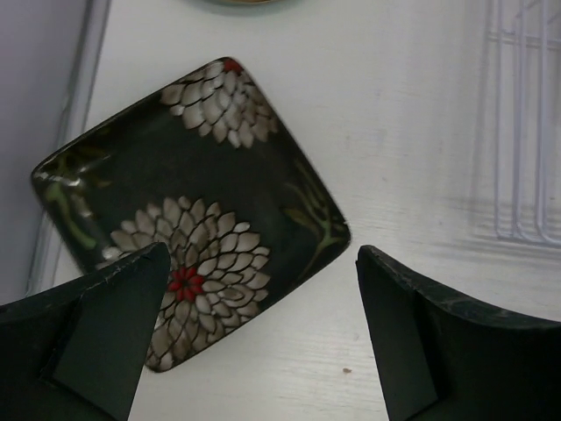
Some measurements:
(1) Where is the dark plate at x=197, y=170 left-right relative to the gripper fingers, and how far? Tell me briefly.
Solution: From here, 59 millimetres left.
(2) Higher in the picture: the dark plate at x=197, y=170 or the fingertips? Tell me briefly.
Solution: In the picture, the dark plate at x=197, y=170 appears higher than the fingertips.
